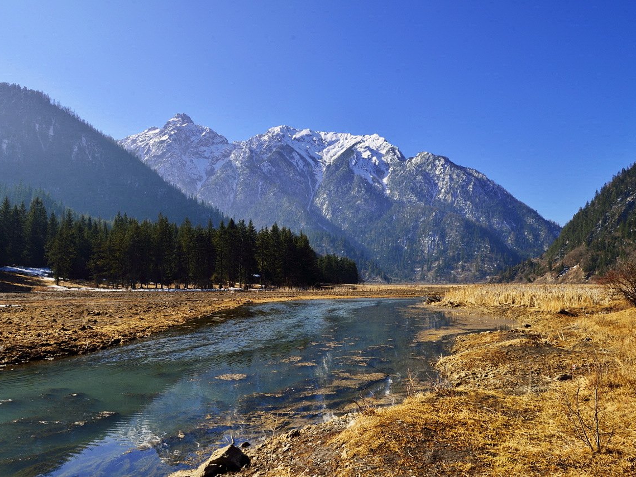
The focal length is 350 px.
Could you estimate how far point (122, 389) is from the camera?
13176mm

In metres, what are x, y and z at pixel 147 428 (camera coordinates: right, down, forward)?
(-4.87, 5.44, 9.87)

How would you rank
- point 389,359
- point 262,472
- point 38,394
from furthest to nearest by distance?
point 389,359 → point 38,394 → point 262,472

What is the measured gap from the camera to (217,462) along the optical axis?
661 cm

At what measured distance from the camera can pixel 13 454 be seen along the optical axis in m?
8.33

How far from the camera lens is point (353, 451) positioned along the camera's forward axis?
597 centimetres

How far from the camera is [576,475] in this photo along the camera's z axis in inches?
185

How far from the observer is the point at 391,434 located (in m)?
6.32

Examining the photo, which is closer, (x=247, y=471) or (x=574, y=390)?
(x=247, y=471)

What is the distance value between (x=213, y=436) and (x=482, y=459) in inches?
271

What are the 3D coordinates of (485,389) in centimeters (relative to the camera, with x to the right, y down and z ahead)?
(498, 450, 1038)

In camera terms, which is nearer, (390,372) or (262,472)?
(262,472)

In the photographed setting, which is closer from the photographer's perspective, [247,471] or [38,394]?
[247,471]

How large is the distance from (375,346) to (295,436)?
545 inches

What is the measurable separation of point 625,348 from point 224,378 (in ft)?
49.1

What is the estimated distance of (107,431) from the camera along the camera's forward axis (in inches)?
381

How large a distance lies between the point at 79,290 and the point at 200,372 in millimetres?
63529

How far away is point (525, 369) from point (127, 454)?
42.0 feet

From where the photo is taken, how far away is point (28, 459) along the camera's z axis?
8088 millimetres

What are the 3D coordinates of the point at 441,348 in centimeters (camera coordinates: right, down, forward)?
(697, 627, 1970)

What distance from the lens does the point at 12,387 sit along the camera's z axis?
42.4ft

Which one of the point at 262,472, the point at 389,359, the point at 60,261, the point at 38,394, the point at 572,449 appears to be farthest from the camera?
the point at 60,261

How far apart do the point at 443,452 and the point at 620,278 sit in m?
24.9
